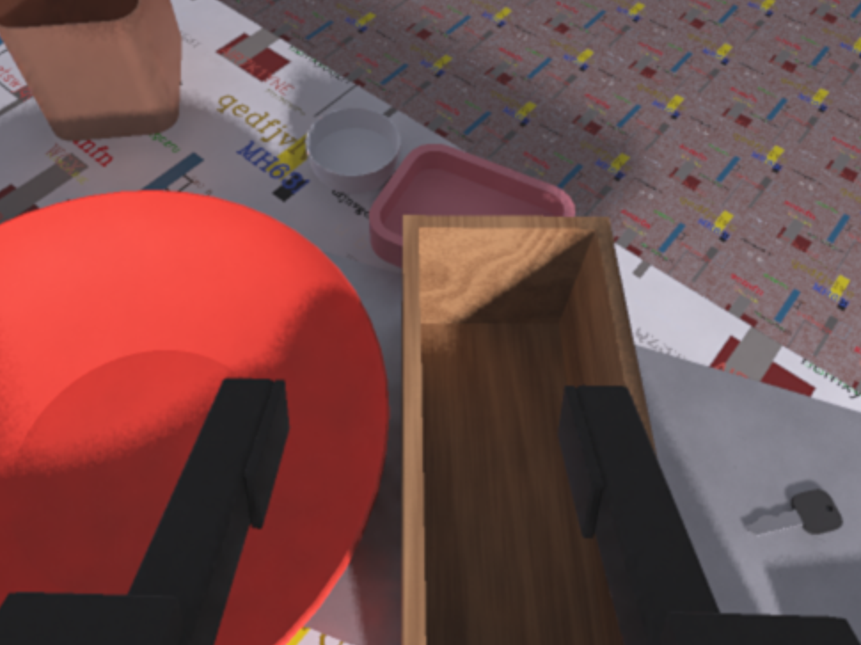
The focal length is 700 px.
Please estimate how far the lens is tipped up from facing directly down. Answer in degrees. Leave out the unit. 31
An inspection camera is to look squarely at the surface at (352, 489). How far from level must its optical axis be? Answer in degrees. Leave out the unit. 42
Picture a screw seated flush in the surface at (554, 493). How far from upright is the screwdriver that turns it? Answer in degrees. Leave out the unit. 0
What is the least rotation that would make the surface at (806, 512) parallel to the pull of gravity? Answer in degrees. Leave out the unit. 89
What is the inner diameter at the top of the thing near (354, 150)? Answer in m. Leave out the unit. 0.061
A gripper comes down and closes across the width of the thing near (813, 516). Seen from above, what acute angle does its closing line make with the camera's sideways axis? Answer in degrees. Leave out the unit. 72
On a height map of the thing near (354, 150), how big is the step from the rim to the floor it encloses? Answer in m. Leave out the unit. 0.017
